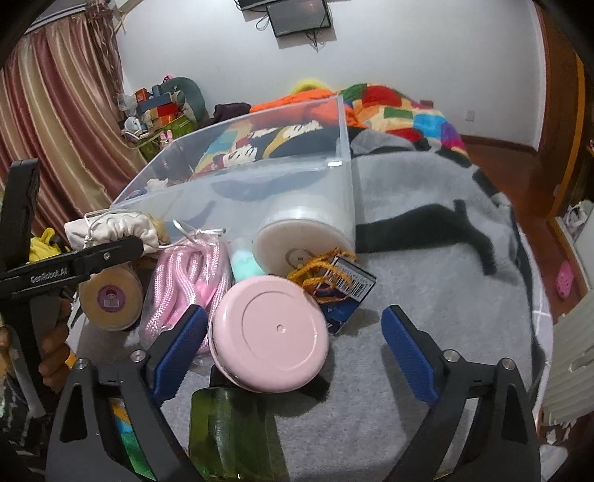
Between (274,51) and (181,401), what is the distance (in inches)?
73.38

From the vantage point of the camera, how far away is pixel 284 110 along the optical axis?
0.792 feet

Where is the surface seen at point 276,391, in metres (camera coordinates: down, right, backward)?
(0.066, -0.007, -0.089)

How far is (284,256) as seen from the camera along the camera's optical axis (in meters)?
0.14

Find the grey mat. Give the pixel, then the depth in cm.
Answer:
[427, 289], 14.0 cm

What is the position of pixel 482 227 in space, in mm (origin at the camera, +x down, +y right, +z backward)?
(-16, 166, -149)

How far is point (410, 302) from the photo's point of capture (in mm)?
138

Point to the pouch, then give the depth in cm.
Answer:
[111,228], 14.5 cm

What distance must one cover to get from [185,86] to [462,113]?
2.23 metres

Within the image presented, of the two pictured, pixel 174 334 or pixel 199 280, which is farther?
pixel 199 280

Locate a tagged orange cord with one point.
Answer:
[334,278]

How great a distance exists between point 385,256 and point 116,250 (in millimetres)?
206

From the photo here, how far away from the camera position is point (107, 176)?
50.71 inches

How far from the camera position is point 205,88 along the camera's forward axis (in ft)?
4.81

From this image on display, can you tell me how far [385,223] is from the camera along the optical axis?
0.18 metres

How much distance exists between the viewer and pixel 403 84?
3.996 feet

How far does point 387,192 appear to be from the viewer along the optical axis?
0.21m

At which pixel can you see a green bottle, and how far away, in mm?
(233, 433), 76 mm

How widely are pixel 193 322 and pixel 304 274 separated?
0.07 metres

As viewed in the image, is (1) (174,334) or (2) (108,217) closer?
(1) (174,334)

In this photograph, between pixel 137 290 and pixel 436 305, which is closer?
pixel 436 305

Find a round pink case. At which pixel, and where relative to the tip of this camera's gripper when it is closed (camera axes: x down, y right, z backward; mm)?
(269,339), offset (6, -12, 32)
